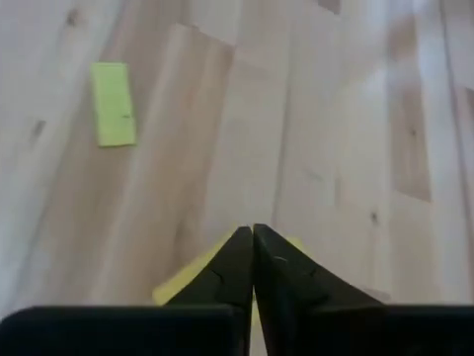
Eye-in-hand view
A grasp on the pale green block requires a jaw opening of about 20 mm.
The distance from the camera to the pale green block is 184 mm.
